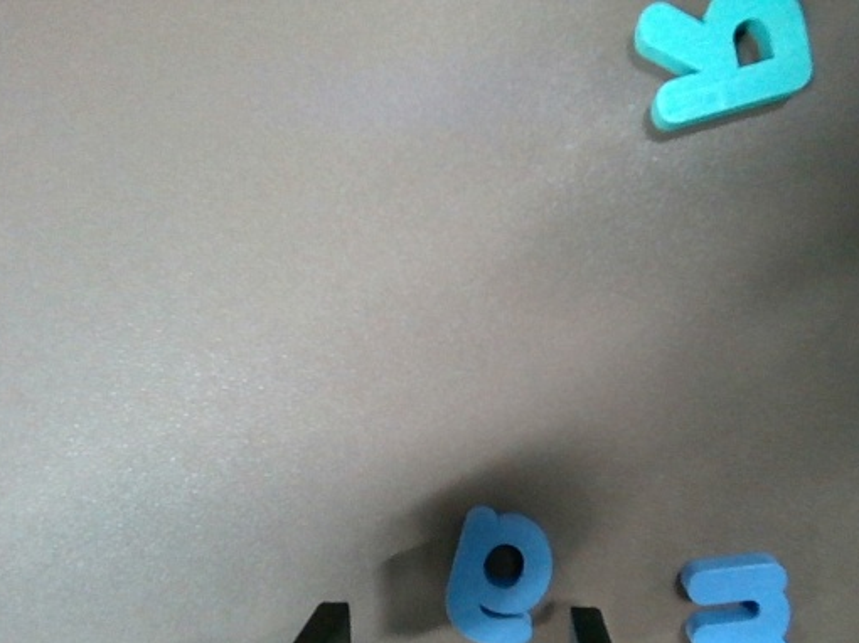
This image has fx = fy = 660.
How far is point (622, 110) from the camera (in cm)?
15.0
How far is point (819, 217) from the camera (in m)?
0.152
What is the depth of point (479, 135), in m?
0.151
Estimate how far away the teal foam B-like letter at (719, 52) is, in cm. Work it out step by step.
Physical size ≈ 3.1 cm
Endpoints: (663, 66), (807, 33)
Size in pixels = √((807 - 663)² + (66 - 33)²) = 148 px
Depth = focal length · physical size / size in pixels = 660 · 3.1 / 148 = 13.8 cm
